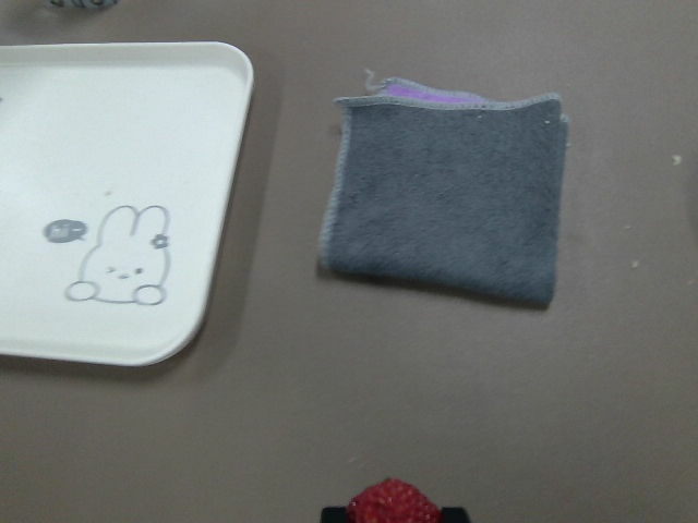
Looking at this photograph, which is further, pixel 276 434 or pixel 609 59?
pixel 609 59

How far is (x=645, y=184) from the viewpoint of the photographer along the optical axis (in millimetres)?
278

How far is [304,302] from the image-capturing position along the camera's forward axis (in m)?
0.27

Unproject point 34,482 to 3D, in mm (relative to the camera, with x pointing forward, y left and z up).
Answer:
(247, 155, -109)

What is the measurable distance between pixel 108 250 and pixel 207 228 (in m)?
0.06

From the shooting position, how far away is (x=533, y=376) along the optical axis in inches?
9.54

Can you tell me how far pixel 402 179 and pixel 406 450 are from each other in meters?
0.14

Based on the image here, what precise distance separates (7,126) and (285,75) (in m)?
0.20

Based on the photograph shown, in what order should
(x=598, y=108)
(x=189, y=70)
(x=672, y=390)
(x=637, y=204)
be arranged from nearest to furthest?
(x=672, y=390), (x=637, y=204), (x=598, y=108), (x=189, y=70)

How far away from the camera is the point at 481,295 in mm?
262

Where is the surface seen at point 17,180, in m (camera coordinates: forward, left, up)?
(0.325, 0.215, 0.051)

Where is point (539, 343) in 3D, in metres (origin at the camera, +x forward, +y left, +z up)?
(0.248, -0.093, -0.041)

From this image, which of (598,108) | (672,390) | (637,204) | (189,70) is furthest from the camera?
(189,70)

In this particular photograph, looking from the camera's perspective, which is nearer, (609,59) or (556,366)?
(556,366)

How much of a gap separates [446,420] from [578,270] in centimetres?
10.4

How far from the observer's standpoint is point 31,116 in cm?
34.7

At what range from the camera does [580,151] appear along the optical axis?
0.955ft

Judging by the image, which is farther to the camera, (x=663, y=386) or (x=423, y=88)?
(x=423, y=88)

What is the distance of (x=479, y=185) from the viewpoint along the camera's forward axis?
0.28 m

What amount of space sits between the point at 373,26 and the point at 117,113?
18.5 cm

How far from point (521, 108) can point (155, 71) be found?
9.73 inches

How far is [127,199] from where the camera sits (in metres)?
0.31

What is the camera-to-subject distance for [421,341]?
0.837 feet
